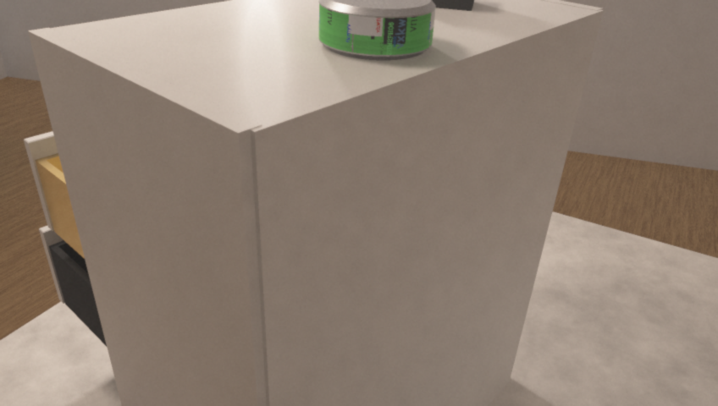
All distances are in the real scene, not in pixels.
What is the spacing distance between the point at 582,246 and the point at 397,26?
0.917m

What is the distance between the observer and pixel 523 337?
936mm

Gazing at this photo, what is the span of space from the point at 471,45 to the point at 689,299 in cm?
83.7

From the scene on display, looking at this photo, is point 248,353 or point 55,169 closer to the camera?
point 248,353

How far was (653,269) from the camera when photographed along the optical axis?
1.112 m

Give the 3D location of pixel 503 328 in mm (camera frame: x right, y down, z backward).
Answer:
(184, 160, -731)

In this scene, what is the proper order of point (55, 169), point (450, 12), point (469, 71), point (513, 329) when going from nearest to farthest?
point (469, 71) → point (450, 12) → point (55, 169) → point (513, 329)

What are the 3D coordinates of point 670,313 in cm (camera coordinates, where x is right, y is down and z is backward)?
(54.3, 19.3, -100.2)

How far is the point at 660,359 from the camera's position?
0.905 metres

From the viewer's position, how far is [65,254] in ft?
2.248

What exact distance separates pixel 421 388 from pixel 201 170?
0.376 meters

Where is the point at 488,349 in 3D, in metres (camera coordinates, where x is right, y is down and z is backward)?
(0.161, 0.183, -0.716)

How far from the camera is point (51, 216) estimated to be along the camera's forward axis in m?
0.645

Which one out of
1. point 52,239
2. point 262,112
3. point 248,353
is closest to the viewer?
point 262,112

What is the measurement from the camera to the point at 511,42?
1.504ft

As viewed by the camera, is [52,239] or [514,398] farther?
[514,398]

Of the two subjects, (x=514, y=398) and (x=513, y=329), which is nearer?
(x=513, y=329)

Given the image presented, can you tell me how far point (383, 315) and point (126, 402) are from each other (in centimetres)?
33.0

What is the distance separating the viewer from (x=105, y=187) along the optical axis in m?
0.433

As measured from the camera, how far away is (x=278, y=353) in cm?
37.7

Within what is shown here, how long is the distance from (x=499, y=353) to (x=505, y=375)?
0.084 metres

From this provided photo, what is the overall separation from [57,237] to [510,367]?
2.077 ft

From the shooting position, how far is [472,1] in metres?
0.544
